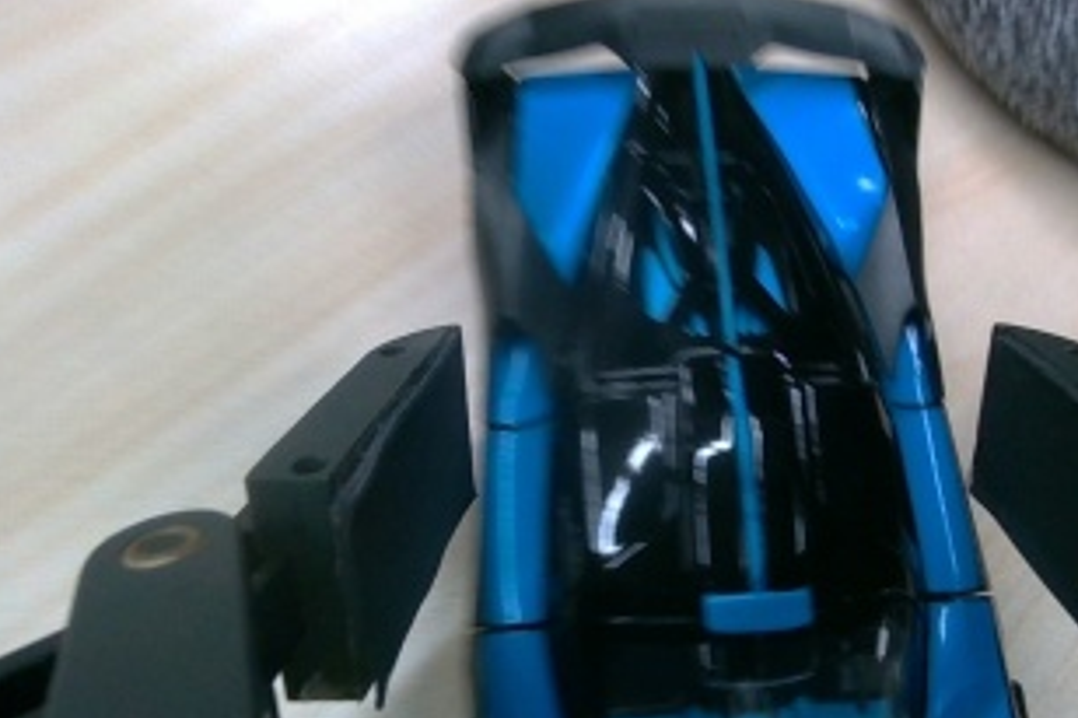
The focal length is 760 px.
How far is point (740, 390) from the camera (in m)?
0.082
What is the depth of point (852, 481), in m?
0.081
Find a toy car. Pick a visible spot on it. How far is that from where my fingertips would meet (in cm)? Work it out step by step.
Where the fingertips would meet: pixel (712, 376), depth ≈ 11.4 cm
Toy car: pixel (733, 593), depth ≈ 7.5 cm
Forward = object depth - fingertip depth = 7.5 - 11.4 = -3.9 cm
Right of the fingertips ≈ -0.1 cm
Down from the fingertips ≈ 1.9 cm
Total distance = sqrt(forward^2 + right^2 + down^2) = sqrt((-3.9)^2 + (-0.1)^2 + 1.9^2) = 4.3 cm
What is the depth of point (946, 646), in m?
0.077
